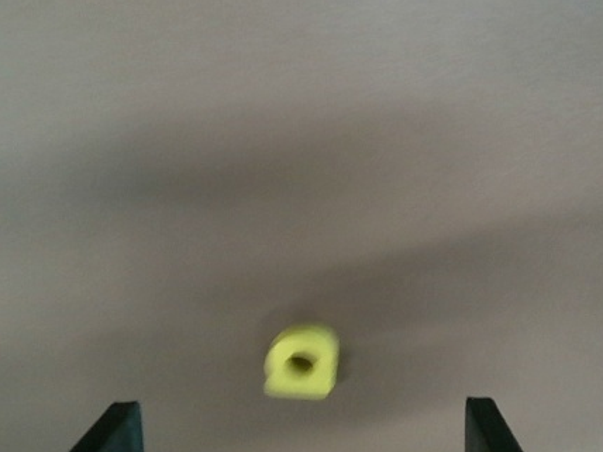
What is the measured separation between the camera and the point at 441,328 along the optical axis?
20.2cm

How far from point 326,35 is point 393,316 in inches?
4.02

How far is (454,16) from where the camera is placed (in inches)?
6.60

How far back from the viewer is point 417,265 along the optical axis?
19.5 cm

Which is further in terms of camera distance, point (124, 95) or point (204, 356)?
point (204, 356)

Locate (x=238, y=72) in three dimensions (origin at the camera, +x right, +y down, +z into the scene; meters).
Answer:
(-0.020, -0.050, 0.178)

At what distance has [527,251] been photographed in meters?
0.190

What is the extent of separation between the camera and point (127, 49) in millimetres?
178

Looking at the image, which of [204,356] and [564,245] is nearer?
[564,245]

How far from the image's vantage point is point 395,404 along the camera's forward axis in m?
0.213

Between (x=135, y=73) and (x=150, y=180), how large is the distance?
1.42 inches

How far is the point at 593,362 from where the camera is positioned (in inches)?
7.97

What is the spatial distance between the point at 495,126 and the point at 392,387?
0.106 metres

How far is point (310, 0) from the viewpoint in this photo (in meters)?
0.169

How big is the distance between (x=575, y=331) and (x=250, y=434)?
5.20 inches

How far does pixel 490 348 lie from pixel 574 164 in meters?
0.075

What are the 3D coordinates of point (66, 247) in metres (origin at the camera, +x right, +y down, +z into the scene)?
(-0.083, 0.007, 0.201)

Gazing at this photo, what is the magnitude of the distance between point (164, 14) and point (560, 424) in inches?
8.28

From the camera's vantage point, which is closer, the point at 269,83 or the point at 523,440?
the point at 269,83

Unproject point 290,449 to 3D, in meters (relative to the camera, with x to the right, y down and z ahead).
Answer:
(-0.004, 0.090, 0.223)

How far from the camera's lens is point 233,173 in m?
0.189
